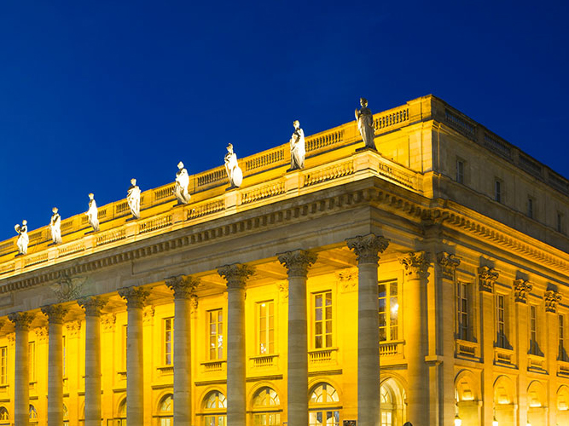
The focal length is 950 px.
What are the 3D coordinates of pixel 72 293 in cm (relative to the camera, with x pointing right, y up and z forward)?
(-1082, -412, 4831)

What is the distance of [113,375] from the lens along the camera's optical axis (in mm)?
51896

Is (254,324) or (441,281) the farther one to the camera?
(254,324)

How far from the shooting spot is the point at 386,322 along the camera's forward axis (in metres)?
38.9

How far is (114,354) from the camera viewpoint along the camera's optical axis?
51540mm

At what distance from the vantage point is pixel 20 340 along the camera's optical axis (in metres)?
52.6

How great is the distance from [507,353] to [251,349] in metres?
11.7

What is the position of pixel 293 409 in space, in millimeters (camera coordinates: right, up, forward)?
(322, -7458, 35909)

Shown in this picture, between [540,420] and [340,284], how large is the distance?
11404mm

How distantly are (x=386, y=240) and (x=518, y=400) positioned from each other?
11410 mm

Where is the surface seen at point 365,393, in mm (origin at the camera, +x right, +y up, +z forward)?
(2922, -6511, 34221)

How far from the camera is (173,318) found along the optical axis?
1783 inches

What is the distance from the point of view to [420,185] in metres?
37.9

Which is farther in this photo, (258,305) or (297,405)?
(258,305)

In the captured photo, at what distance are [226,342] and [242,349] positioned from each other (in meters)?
2.26

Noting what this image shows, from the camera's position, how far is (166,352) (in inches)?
1925

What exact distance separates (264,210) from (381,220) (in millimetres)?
4984

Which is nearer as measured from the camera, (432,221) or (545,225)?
(432,221)

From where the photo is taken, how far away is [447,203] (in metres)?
37.5

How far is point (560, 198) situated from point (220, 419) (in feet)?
67.3

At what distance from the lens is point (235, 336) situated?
39.1 metres
